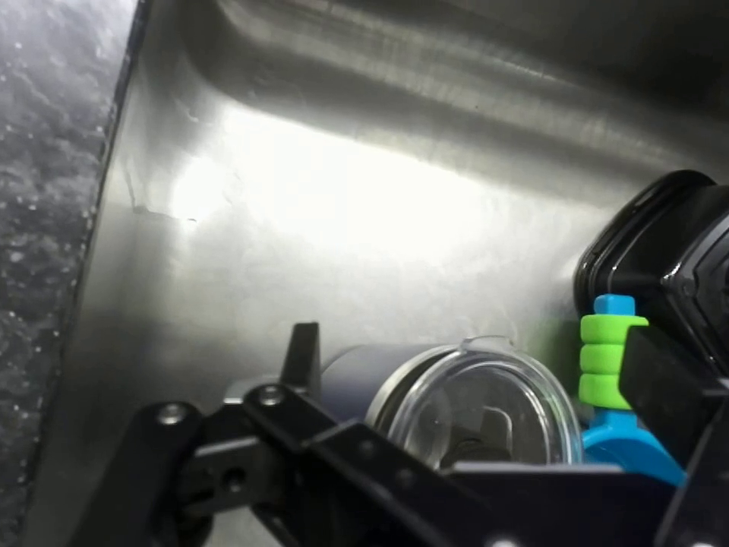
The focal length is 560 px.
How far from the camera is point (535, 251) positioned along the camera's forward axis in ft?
1.11

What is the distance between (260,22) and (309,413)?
240 millimetres

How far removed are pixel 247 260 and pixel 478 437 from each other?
14.4 centimetres

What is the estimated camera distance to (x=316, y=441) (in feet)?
0.31

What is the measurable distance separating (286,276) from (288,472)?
191 millimetres

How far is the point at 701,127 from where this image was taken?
369 millimetres

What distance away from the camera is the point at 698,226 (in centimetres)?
32.5

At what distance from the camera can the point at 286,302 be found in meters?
0.29

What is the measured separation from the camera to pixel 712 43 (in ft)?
0.97

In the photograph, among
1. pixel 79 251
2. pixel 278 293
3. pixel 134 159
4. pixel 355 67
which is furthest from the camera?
pixel 355 67

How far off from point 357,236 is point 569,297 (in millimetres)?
141

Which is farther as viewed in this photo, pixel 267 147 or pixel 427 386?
pixel 267 147

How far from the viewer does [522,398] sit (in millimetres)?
209

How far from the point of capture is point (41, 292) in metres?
0.13

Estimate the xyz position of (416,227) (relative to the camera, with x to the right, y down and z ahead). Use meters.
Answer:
(0.029, -0.026, 0.313)

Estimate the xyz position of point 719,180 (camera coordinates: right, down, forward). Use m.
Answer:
(0.246, -0.064, 0.383)

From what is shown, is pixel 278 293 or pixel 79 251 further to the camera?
pixel 278 293

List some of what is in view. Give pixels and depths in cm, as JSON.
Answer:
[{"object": "green ridged handle", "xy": [598, 360], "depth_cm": 30.5}, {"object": "lid", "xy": [486, 402], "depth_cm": 20.4}]
